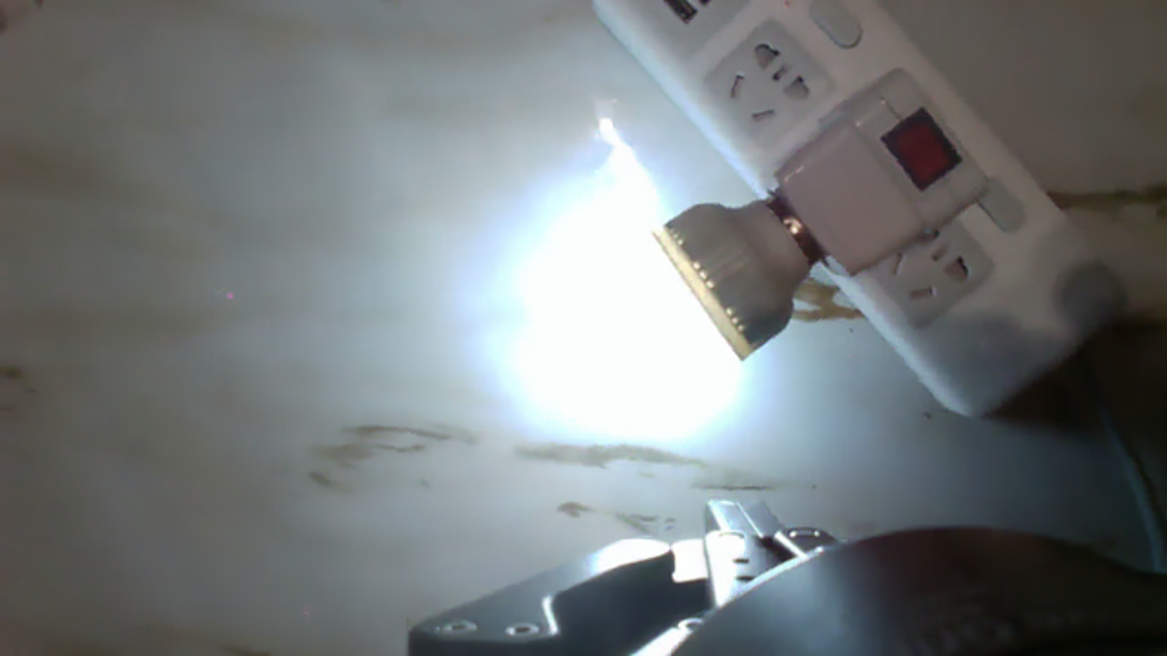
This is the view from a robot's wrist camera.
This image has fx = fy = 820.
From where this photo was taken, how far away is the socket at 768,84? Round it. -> Measured from the camera, the socket at 768,84 is 29 centimetres away.
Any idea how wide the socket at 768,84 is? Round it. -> Side to side, the width of the socket at 768,84 is about 4 centimetres.
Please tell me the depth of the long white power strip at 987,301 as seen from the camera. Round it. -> The distance between the lens and the long white power strip at 987,301 is 29 centimetres.
